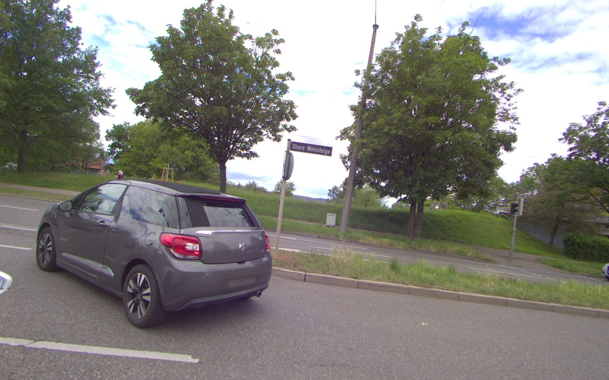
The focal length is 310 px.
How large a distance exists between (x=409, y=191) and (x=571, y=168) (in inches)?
401

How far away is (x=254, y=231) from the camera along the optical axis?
3426 mm

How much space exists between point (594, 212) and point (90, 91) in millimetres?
39381

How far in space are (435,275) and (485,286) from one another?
40.5 inches

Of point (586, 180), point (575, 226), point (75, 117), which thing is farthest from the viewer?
point (575, 226)

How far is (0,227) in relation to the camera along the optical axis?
725 centimetres

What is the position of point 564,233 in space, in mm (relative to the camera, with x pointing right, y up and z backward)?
(22651, -2943, -27450)

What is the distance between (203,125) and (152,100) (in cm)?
245

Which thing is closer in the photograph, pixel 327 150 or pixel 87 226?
pixel 87 226

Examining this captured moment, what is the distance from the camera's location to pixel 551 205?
24.0 metres

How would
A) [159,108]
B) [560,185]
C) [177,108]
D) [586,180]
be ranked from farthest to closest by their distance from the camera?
[560,185] > [586,180] > [159,108] > [177,108]

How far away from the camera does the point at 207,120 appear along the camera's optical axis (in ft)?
41.9

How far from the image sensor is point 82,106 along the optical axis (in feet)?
75.0

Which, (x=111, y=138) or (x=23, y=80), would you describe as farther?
(x=111, y=138)

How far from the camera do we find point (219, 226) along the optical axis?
125 inches

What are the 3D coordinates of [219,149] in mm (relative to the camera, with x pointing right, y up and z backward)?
(-4166, 2252, -15051)

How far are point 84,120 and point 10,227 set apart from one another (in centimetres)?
1925

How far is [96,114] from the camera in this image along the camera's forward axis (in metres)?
24.7

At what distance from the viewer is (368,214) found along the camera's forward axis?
2403 cm

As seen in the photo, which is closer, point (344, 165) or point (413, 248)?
point (413, 248)

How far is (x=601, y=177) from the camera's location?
1592 centimetres

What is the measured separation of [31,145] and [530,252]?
115 ft

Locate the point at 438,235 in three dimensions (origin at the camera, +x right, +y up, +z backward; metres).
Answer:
(9.42, -2.56, -22.25)
